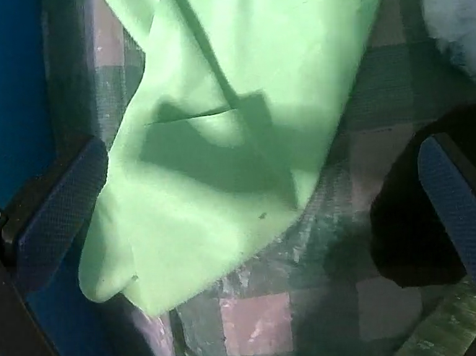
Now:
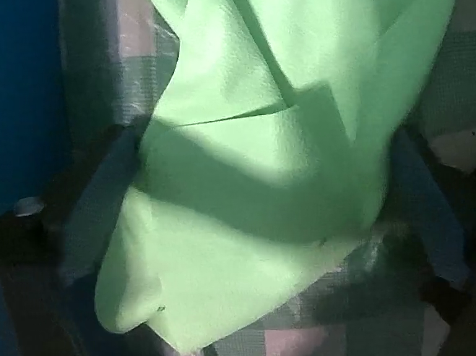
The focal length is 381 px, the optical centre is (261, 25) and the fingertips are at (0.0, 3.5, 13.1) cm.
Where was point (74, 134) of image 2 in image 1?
[56, 132]
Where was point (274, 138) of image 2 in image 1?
[220, 135]
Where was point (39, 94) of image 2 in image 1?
[26, 97]
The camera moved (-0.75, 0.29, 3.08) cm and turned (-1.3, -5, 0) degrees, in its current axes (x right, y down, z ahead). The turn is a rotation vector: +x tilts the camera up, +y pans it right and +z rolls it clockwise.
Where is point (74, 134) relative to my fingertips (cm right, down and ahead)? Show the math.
Match in image 1: (56, 132)
Lens distortion: too large to triangulate
Estimated depth ~ 14.4 cm
Right of the camera ~ -8.0 cm
Down from the camera ~ 4.7 cm
From the fingertips = (right, down, depth) - fingertips = (-8.0, 4.7, 14.4) - (0.0, 3.5, 13.1) = (-8.0, 1.2, 1.3) cm
Between the fingers? no
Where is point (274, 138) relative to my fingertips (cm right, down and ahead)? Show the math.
Match in image 1: (220, 135)
Lens distortion: too large to triangulate
Estimated depth ~ 11.1 cm
Right of the camera = (x - centre x) * depth / focal length = (274 - 261) * 11.1 / 381 = 0.4 cm
Down from the camera = (y - centre y) * depth / focal length = (138 - 25) * 11.1 / 381 = 3.3 cm
From the fingertips = (right, down, depth) - fingertips = (0.4, 3.3, 11.1) - (0.0, 3.5, 13.1) = (0.4, -0.2, -2.0) cm
Between the fingers? yes
